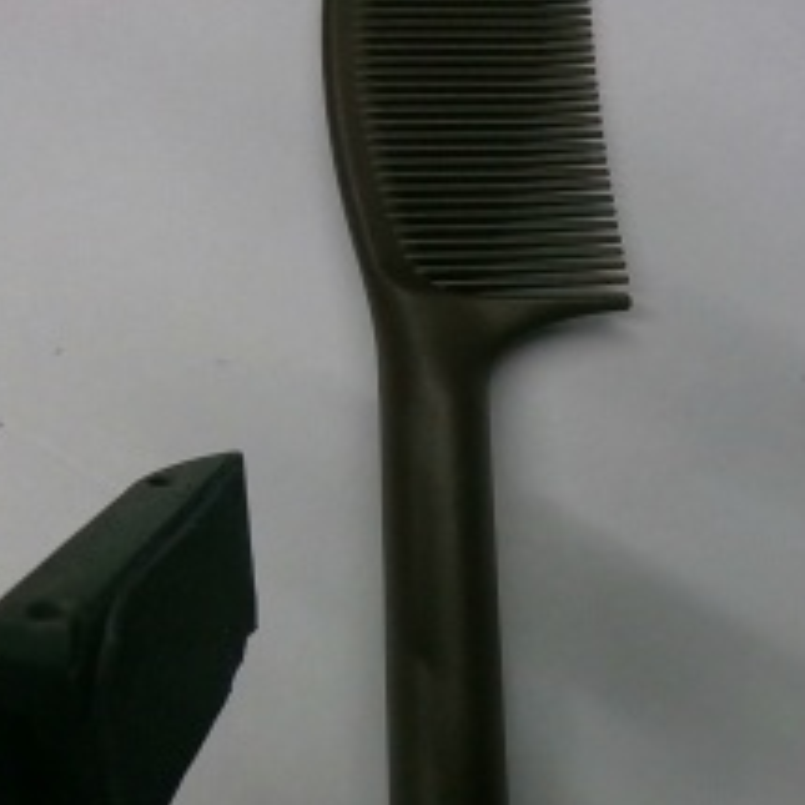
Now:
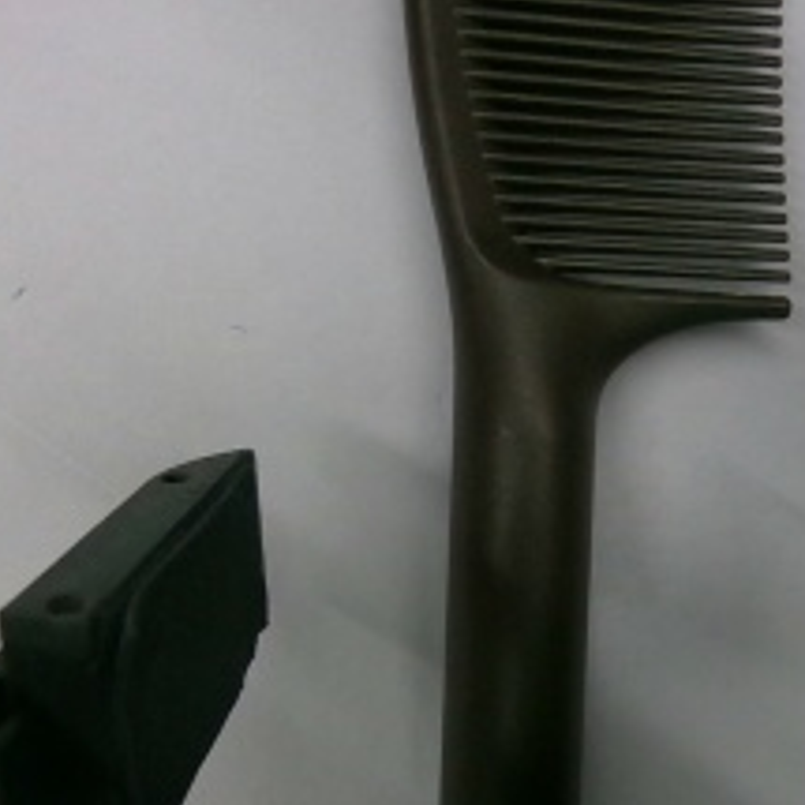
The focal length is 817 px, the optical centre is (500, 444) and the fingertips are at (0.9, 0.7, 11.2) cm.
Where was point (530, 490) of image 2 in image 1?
[438, 468]
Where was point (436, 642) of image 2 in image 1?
[380, 635]
